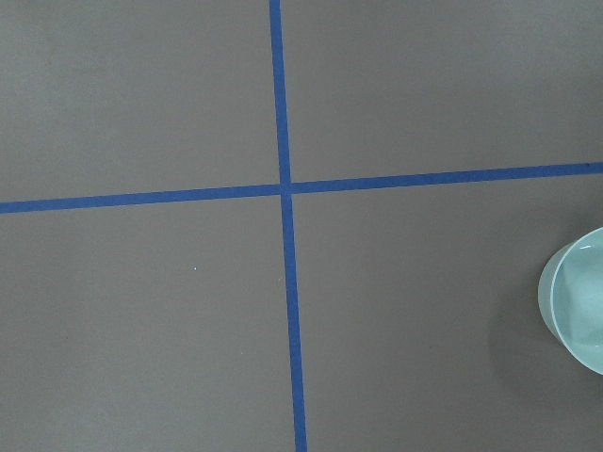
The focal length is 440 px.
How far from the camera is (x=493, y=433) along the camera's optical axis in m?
0.38

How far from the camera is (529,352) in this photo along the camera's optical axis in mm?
382

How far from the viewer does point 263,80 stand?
15.90 inches

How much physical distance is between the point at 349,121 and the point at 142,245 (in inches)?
8.68

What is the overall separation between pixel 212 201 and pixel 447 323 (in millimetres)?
237

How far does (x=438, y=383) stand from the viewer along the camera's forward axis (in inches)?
15.14

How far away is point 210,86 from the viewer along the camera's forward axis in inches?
15.98

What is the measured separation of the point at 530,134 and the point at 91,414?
471mm

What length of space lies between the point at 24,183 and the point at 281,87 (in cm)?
25.7

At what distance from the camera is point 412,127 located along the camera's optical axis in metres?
0.40

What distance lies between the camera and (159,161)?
0.41m

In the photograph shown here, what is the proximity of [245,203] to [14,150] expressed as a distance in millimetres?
227

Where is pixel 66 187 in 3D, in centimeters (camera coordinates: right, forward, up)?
(-22.0, 40.8, 3.7)

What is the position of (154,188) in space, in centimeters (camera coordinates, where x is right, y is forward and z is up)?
(-13.6, 40.4, 3.6)

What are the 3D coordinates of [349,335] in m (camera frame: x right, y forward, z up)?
(0.042, 0.390, -0.096)

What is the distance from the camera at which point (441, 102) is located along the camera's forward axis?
1.297 feet

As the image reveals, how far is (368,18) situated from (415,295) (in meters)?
0.26

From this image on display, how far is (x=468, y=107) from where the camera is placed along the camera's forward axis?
0.39m
